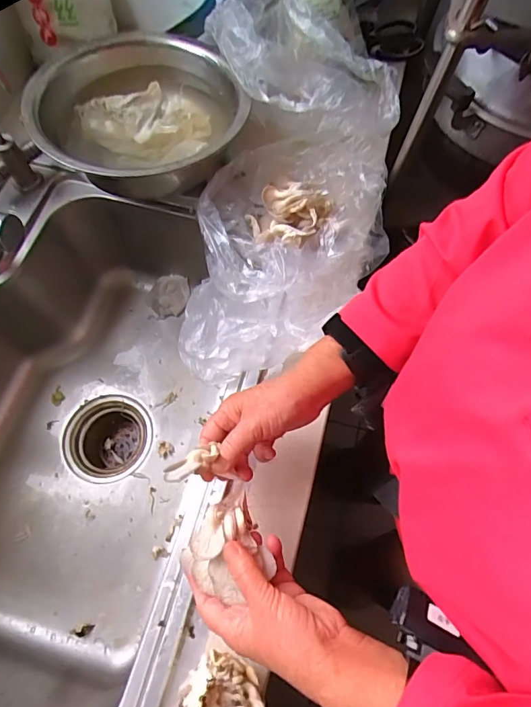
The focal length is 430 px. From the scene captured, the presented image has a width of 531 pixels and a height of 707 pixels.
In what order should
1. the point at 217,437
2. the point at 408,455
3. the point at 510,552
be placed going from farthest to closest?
the point at 217,437
the point at 408,455
the point at 510,552

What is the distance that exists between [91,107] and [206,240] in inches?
10.62

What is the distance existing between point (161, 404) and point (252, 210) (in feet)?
1.100

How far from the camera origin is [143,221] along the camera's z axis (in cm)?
63.8

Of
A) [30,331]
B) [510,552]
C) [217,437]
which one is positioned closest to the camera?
[510,552]

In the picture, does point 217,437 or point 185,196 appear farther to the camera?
point 185,196

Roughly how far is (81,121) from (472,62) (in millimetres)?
521

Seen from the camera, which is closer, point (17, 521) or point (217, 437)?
point (217, 437)

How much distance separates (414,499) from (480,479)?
67 millimetres

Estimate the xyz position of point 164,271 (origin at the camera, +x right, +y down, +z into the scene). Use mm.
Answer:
(-173, -142, 734)

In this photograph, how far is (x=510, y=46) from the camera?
0.441 m

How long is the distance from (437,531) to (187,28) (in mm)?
669

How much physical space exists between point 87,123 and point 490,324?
57.6cm

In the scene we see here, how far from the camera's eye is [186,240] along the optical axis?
2.163 feet

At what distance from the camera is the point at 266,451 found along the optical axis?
0.412 metres

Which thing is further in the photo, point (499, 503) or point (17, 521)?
point (17, 521)

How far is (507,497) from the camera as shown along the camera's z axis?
0.218 metres

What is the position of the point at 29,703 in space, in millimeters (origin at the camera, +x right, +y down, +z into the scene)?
(-262, 389, 478)

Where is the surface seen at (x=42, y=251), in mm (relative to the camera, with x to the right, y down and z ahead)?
(-344, -158, 662)

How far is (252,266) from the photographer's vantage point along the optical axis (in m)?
0.515

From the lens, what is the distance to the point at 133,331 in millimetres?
740

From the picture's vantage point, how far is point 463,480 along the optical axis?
244mm

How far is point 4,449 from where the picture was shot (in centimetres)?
68.0
